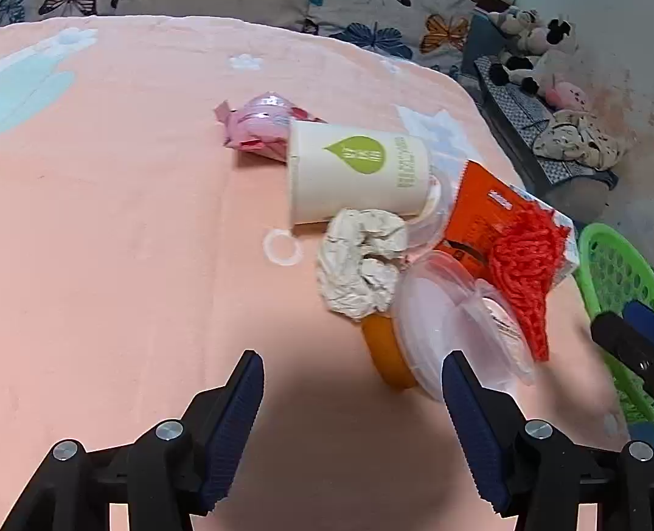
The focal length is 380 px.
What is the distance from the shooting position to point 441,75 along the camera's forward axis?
1.655 feet

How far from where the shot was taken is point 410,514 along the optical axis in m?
0.160

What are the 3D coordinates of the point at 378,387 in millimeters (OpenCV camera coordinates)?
(28, 69, 201)

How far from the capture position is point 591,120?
93.2 cm

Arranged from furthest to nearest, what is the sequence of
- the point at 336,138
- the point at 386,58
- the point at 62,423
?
the point at 386,58
the point at 336,138
the point at 62,423

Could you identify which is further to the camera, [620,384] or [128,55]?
[128,55]

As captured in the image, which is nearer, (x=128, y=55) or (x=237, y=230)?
(x=237, y=230)

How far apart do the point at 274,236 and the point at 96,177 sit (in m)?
0.141

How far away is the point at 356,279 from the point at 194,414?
0.430 feet

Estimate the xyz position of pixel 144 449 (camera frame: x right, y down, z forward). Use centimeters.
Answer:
(-4.0, 4.0, 6.7)

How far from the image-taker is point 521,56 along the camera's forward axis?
1.093 m

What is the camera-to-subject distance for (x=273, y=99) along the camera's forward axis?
0.271m

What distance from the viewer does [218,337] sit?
0.632 feet

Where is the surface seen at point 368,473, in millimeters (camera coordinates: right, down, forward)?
(20, 106, 170)

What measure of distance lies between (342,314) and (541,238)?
0.129 metres

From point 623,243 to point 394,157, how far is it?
1.348 feet

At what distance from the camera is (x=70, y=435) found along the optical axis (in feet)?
0.448

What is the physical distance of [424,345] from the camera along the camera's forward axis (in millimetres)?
190

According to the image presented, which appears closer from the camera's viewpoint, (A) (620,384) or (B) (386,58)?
(A) (620,384)

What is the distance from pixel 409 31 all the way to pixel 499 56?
17.83 inches

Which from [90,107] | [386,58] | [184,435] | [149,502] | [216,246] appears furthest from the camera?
[386,58]

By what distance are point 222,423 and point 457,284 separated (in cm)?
17.0

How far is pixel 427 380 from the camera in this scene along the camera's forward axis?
18.5 cm
